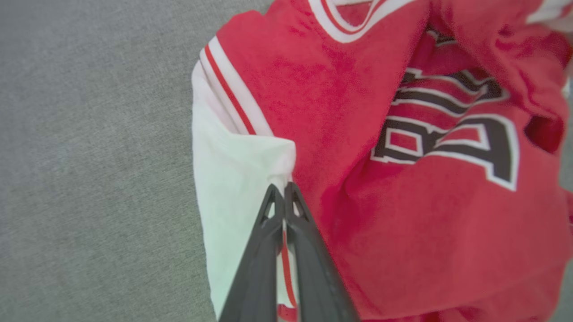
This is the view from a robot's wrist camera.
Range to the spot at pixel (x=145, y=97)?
14.1 cm

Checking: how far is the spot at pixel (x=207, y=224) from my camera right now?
12.6 cm

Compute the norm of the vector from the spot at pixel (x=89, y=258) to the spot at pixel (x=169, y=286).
5.5 cm

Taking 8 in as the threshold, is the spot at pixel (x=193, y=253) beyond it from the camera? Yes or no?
no

